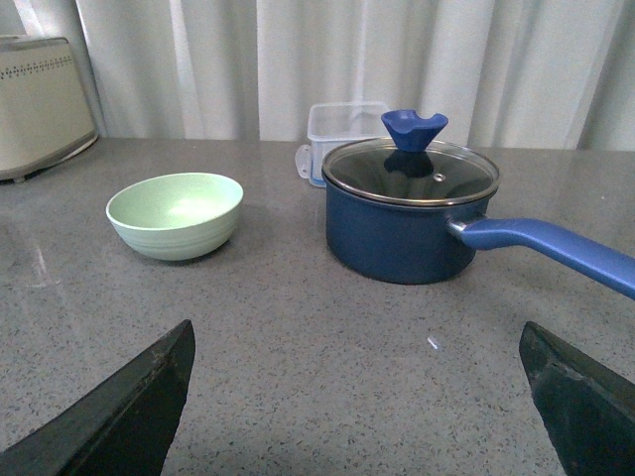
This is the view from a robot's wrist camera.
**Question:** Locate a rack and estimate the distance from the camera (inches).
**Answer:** Not visible.

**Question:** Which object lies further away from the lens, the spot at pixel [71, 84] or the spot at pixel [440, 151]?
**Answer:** spot at pixel [71, 84]

